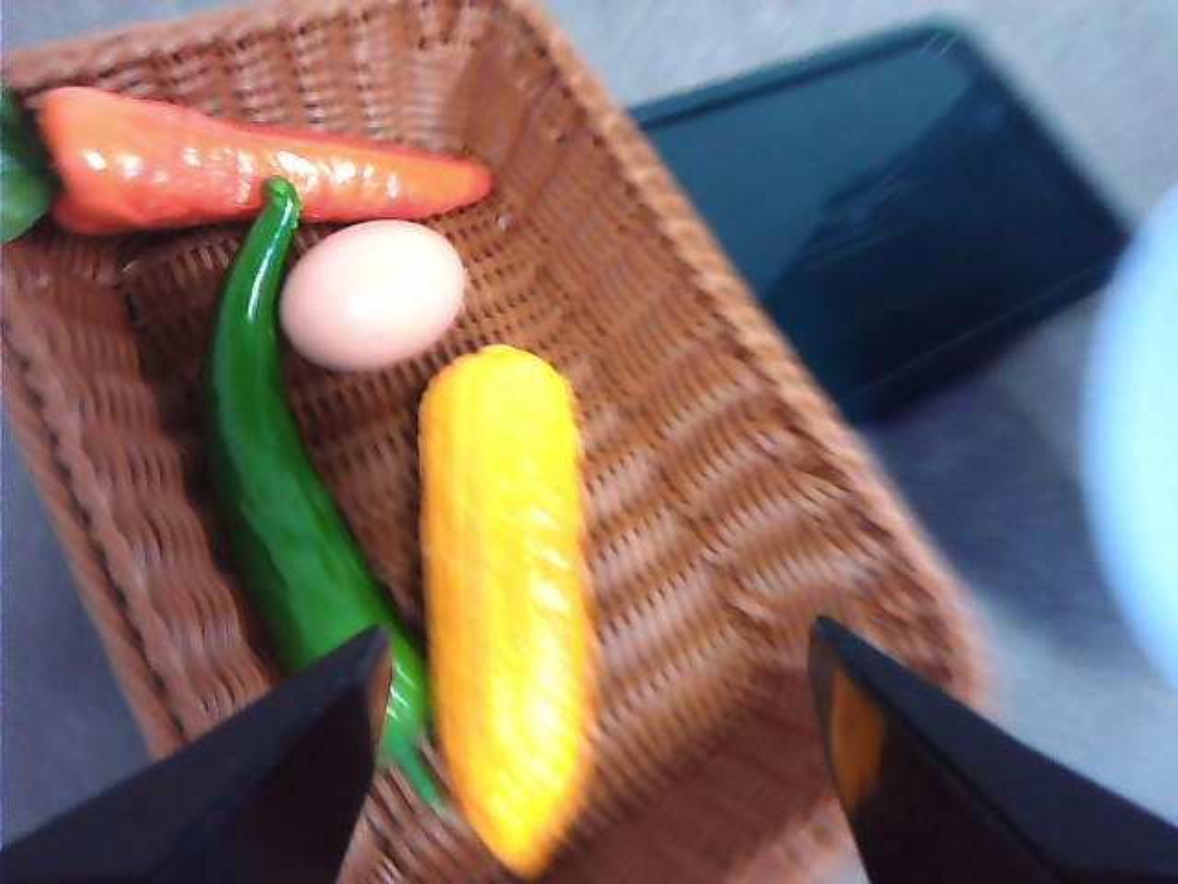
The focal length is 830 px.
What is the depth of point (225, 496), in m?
0.230
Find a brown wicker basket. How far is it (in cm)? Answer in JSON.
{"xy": [735, 481], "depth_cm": 27.4}
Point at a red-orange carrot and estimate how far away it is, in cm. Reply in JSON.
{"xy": [238, 164], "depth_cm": 24.9}
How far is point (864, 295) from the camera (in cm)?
35.9
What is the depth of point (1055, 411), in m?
0.362
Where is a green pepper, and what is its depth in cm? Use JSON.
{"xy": [267, 481], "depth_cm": 23.1}
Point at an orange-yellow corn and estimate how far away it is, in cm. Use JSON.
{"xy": [505, 588], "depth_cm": 22.4}
